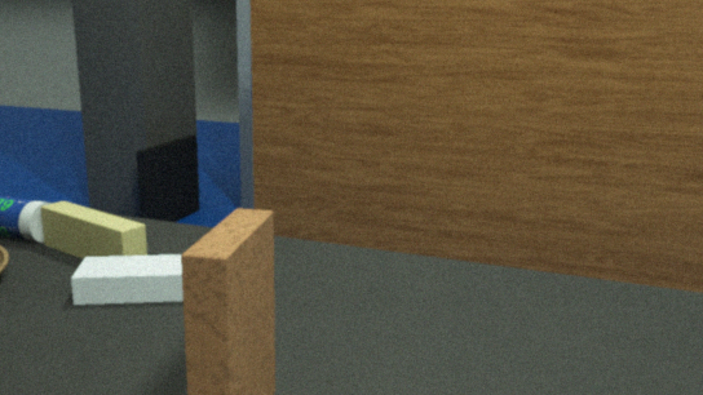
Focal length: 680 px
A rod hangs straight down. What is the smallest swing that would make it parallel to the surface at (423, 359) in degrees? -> 90 deg
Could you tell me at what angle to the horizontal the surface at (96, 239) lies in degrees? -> 90 deg
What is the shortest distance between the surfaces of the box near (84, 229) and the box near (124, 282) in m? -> 0.02 m
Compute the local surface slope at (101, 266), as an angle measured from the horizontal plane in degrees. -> 0 deg
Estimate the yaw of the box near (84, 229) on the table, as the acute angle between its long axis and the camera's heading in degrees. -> 56 deg
